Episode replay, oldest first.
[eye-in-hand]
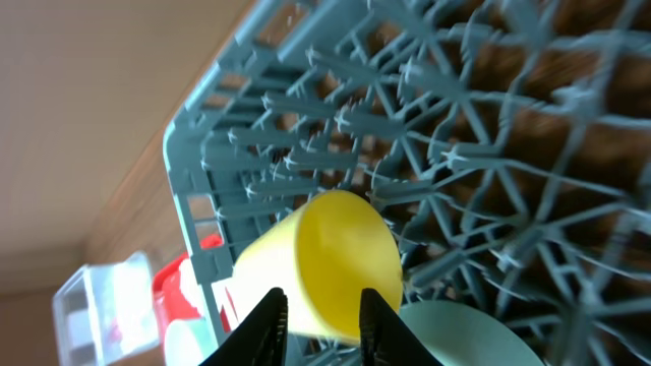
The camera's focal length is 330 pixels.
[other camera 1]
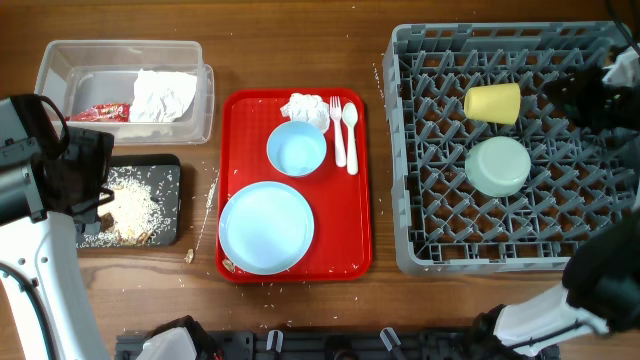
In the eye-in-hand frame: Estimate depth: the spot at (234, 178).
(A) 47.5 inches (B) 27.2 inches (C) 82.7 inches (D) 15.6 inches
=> D
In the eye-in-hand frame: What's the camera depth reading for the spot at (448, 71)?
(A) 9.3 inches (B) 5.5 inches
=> A
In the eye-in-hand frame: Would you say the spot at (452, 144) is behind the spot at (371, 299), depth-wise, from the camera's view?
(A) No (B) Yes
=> B
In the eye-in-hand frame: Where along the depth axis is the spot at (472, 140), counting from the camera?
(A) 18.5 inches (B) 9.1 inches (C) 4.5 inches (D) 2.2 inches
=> B
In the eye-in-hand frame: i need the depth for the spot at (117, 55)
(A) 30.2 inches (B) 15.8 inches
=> B
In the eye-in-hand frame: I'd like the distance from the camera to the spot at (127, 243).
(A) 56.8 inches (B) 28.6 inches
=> B
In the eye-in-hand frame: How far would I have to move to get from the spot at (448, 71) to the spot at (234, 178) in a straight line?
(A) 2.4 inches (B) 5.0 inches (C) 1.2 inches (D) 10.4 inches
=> D
